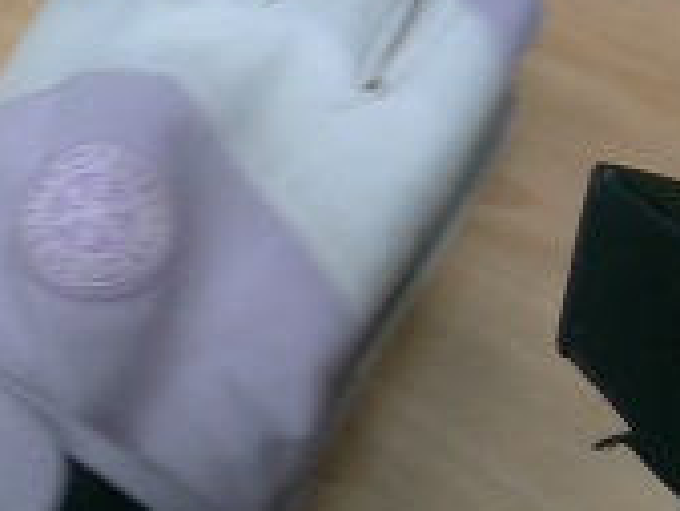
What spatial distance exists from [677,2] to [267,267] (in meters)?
0.19

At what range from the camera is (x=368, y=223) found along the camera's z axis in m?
0.17

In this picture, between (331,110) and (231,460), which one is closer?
(231,460)

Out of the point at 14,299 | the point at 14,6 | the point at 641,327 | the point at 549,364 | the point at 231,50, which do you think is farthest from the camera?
the point at 14,6

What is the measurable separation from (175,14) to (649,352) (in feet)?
0.41

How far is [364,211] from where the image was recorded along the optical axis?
17.3 cm

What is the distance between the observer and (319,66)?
0.593 feet

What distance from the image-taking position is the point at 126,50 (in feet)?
0.57

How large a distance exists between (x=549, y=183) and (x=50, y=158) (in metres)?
0.15

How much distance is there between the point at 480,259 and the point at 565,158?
4.2 centimetres

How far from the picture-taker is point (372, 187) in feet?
0.57

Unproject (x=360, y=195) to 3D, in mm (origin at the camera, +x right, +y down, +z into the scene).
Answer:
(3, -12, 174)

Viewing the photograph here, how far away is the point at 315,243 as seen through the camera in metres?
0.17

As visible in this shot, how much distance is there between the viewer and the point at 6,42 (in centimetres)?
27.0

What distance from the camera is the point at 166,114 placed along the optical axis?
0.537ft

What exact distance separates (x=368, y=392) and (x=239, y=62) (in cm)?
8.8

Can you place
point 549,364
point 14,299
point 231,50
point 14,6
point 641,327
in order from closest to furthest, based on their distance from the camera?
point 641,327 → point 14,299 → point 231,50 → point 549,364 → point 14,6

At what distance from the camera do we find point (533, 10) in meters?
0.20

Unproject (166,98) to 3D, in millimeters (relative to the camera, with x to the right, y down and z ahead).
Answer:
(-33, -30, 166)

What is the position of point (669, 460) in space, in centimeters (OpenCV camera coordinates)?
(2.9, 1.9, 9.1)

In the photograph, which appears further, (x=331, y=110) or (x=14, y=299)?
(x=331, y=110)

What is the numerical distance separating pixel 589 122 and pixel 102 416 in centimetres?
17.4

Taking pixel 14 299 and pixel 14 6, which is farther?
pixel 14 6
